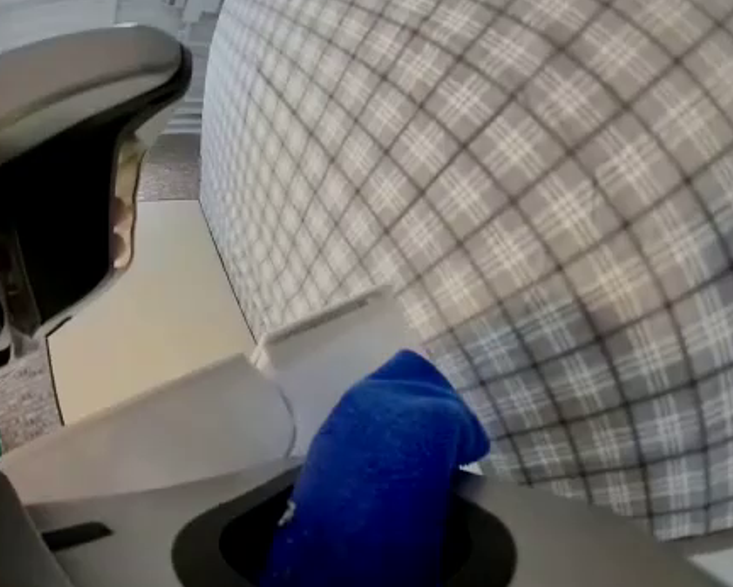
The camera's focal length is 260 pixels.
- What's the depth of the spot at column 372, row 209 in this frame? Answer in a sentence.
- The estimated depth of the spot at column 372, row 209 from the camera is 36.3 centimeters.
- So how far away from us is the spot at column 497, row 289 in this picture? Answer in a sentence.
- The spot at column 497, row 289 lies at roughly 26.3 centimeters from the camera.
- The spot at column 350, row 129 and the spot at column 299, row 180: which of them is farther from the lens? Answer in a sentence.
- Between the spot at column 350, row 129 and the spot at column 299, row 180, the greater distance from the camera belongs to the spot at column 299, row 180.
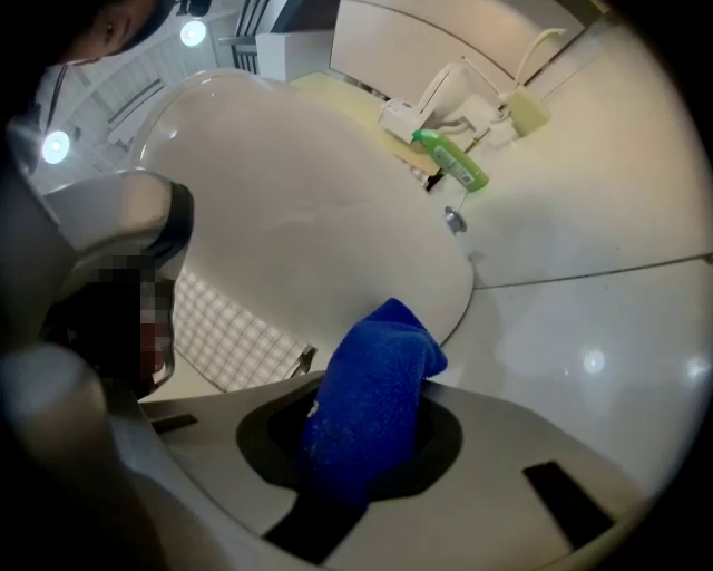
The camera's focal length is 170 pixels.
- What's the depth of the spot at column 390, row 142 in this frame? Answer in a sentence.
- The estimated depth of the spot at column 390, row 142 from the camera is 101.7 centimeters.
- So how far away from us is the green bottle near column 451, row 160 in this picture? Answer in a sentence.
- The green bottle near column 451, row 160 lies at roughly 33.0 centimeters from the camera.
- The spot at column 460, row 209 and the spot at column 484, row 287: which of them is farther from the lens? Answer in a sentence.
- Between the spot at column 460, row 209 and the spot at column 484, row 287, the greater distance from the camera belongs to the spot at column 460, row 209.
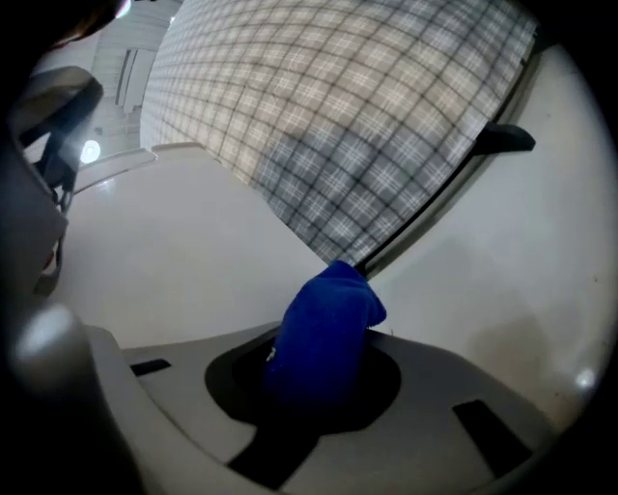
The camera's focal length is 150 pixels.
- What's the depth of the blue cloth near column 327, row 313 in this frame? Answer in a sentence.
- The estimated depth of the blue cloth near column 327, row 313 from the camera is 7.5 centimeters.
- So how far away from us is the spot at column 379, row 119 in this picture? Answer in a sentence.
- The spot at column 379, row 119 lies at roughly 20.6 centimeters from the camera.
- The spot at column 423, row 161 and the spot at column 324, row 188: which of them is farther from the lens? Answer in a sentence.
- Between the spot at column 423, row 161 and the spot at column 324, row 188, the greater distance from the camera belongs to the spot at column 324, row 188.
